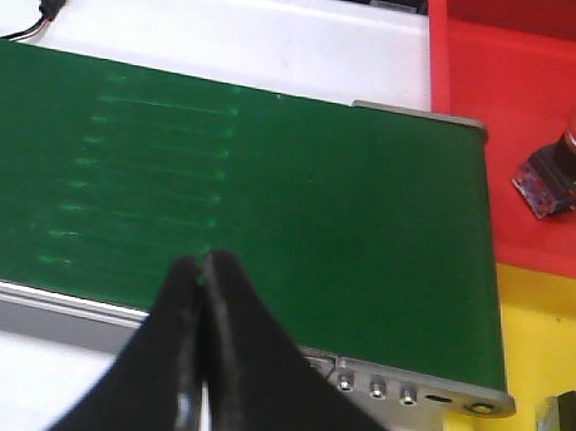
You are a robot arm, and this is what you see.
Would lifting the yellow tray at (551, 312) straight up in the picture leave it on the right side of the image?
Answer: yes
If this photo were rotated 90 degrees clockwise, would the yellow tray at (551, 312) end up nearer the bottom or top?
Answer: bottom
